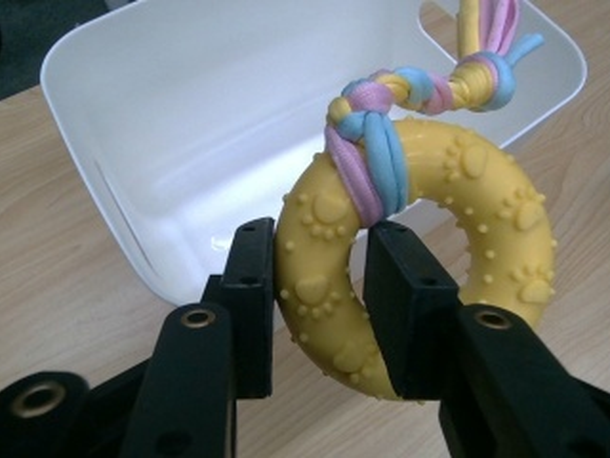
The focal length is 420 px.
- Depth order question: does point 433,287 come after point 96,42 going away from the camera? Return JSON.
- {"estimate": false}
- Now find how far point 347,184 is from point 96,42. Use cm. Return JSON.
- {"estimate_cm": 21.4}
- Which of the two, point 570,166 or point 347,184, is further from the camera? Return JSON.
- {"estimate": "point 570,166"}
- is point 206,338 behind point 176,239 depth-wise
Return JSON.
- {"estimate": false}
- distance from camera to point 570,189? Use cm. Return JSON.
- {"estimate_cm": 37.2}
